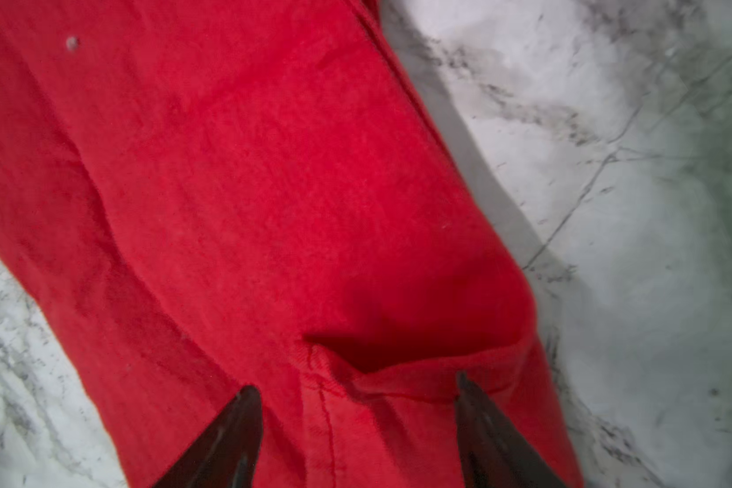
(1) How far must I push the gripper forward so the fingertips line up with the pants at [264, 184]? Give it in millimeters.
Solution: 64
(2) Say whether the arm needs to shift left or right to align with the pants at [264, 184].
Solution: left
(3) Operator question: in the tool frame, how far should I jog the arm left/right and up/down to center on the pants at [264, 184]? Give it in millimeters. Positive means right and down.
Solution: -42, -48
